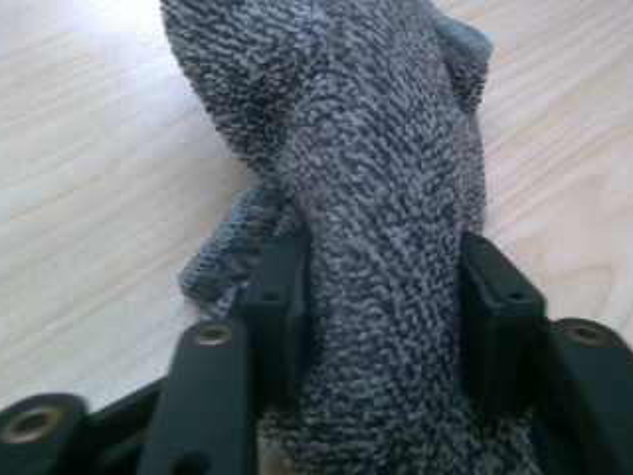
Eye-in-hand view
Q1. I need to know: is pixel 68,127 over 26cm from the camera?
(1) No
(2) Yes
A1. (1)

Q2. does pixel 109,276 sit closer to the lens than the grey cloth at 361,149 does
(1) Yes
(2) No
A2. (2)

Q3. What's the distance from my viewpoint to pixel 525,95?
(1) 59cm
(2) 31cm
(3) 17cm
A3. (3)

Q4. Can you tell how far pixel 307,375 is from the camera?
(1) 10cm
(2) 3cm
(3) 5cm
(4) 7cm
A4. (4)

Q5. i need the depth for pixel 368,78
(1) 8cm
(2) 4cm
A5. (1)

